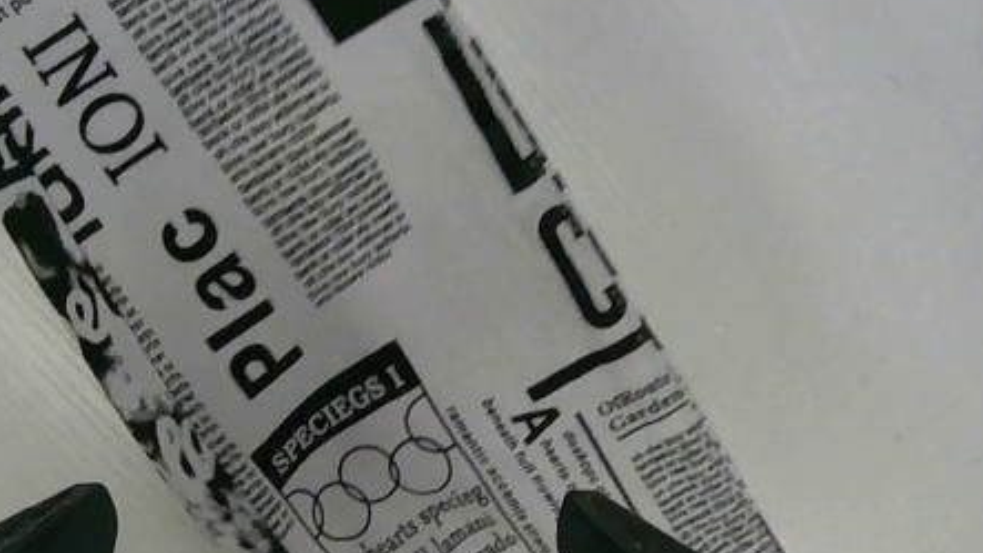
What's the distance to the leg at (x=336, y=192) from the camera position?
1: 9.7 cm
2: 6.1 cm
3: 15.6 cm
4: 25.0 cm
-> 4
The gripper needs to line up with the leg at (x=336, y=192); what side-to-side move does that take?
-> Left 0.4 cm.
